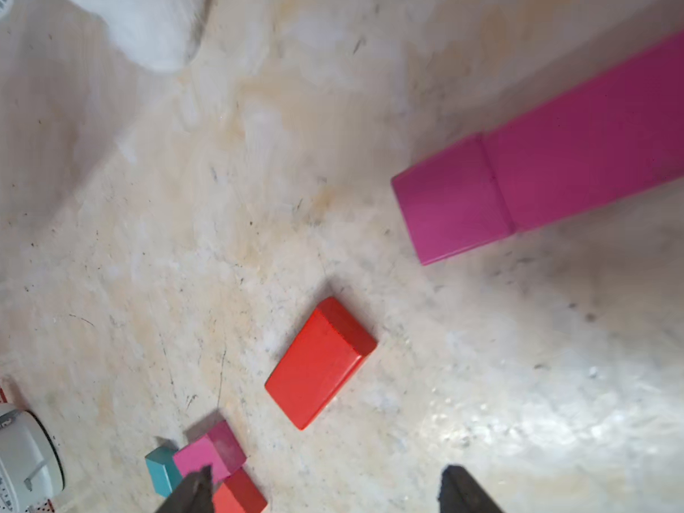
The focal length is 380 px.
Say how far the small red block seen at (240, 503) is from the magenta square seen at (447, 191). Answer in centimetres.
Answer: 21.7
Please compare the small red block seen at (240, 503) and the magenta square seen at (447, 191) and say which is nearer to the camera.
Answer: magenta square
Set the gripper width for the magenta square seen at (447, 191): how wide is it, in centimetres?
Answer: 3.0
